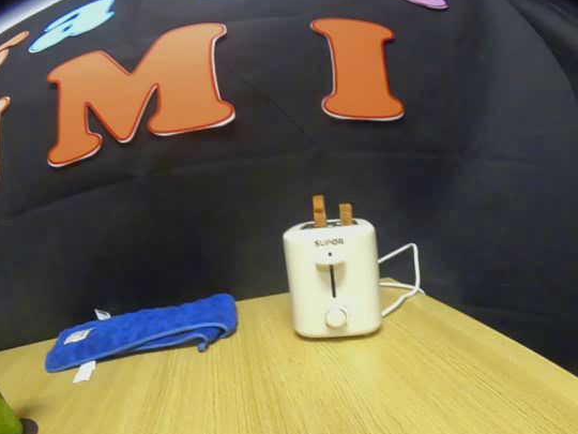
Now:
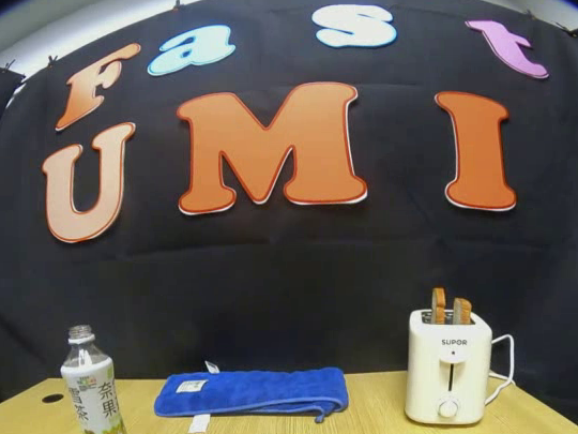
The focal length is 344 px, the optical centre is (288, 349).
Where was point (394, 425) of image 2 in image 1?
[283, 344]
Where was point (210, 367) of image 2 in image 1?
[100, 314]
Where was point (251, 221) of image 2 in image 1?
[118, 161]
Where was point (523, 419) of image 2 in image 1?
[432, 327]
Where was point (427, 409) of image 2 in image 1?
[313, 321]
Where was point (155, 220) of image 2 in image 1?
[30, 180]
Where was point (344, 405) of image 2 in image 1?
[230, 330]
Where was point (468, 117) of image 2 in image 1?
[347, 39]
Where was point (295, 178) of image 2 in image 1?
[160, 112]
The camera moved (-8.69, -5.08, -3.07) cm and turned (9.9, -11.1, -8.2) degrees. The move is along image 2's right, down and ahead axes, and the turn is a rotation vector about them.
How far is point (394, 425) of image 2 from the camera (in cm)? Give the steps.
Same point in image 1: (283, 344)
Lens distortion: too large to triangulate
Estimated depth ~ 51.8 cm
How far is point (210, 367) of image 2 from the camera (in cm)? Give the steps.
Same point in image 1: (100, 314)
Lens distortion: too large to triangulate
Estimated depth ~ 77.7 cm
